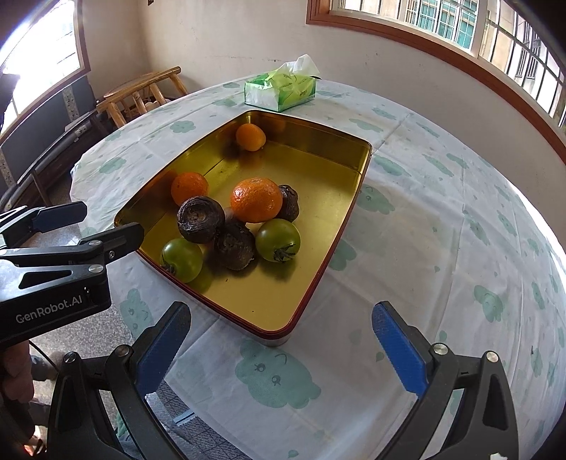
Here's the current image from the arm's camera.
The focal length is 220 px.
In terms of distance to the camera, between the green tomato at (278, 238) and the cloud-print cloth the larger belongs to the cloud-print cloth.
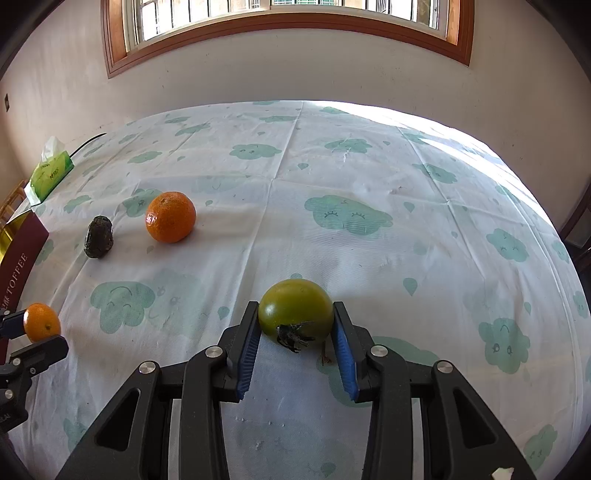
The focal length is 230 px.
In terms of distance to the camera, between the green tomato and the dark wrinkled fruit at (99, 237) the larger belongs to the dark wrinkled fruit.
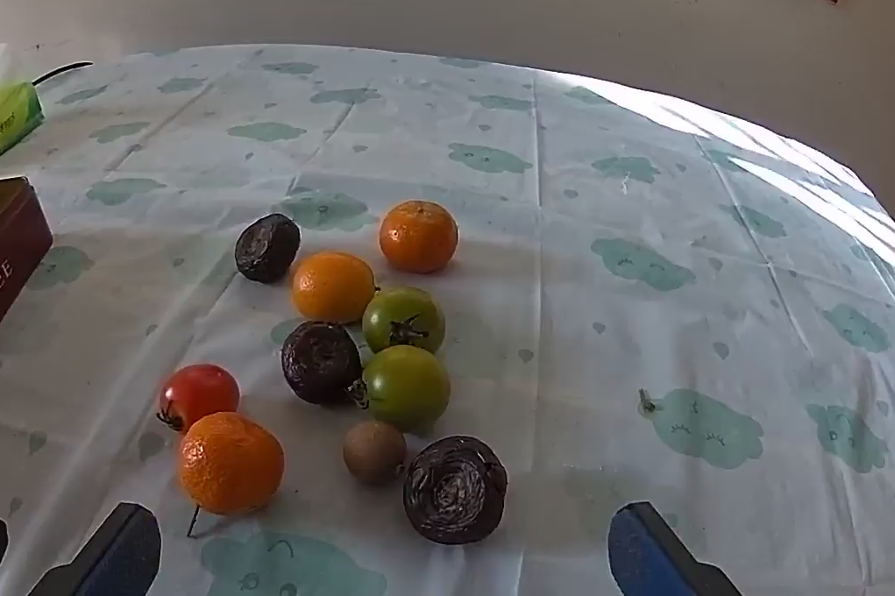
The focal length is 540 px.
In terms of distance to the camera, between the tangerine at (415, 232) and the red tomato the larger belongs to the tangerine.
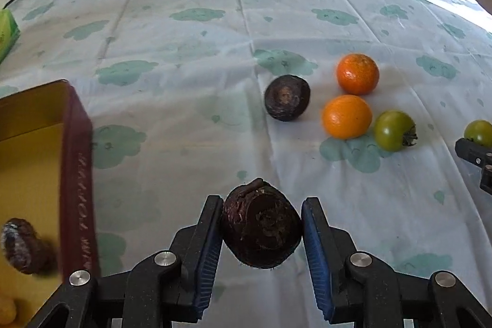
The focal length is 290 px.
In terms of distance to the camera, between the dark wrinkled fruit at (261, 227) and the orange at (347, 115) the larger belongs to the orange.
